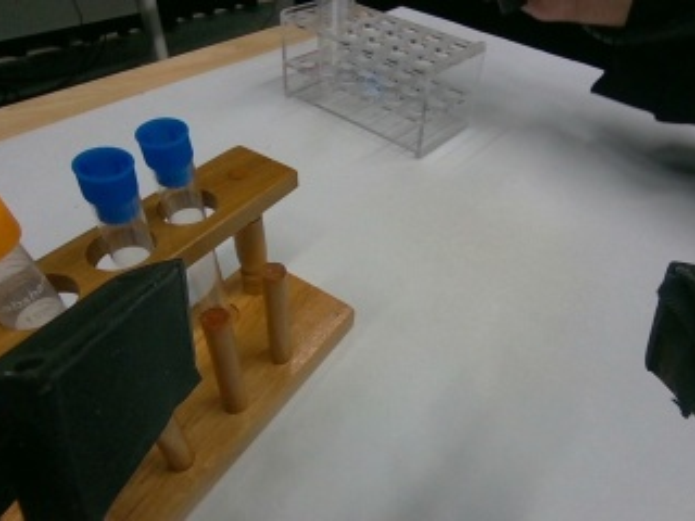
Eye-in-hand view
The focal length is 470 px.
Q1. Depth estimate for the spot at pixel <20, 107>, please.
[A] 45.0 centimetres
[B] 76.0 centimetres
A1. [A] 45.0 centimetres

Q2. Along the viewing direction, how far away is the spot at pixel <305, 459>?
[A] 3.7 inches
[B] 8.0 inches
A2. [B] 8.0 inches

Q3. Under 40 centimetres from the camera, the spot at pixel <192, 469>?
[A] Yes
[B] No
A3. [A] Yes

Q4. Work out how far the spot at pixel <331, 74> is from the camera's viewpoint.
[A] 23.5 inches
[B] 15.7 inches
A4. [B] 15.7 inches

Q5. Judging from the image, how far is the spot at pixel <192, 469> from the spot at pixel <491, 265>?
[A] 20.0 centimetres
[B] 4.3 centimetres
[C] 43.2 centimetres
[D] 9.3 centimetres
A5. [A] 20.0 centimetres

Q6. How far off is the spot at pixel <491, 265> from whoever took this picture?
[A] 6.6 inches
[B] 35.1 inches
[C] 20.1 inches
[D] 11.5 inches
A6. [D] 11.5 inches

